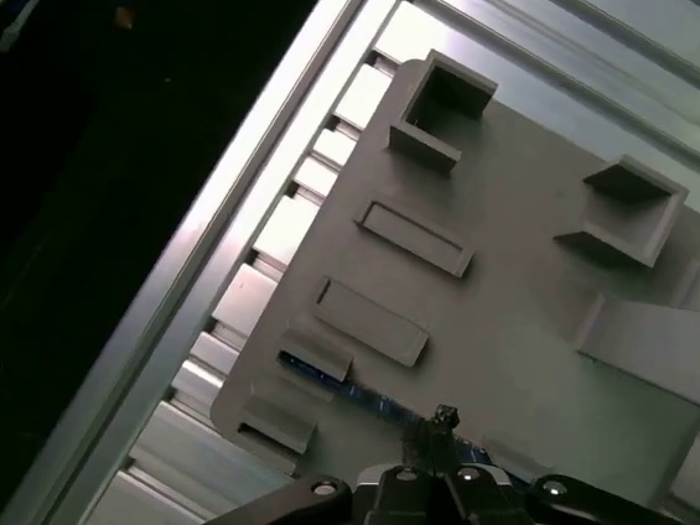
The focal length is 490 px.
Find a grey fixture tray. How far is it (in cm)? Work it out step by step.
Pixel: (430, 291)
Edge pixels: (308, 232), (690, 442)
Apparent size = √((690 - 308)² + (442 - 232)²) = 436 px
True size ≈ 21.8 cm
Distance = focal length · true size / apparent size = 490 · 21.8 / 436 = 24.5 cm
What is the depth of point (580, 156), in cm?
24.4
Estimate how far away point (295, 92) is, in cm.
25.1
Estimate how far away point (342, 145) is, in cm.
25.1
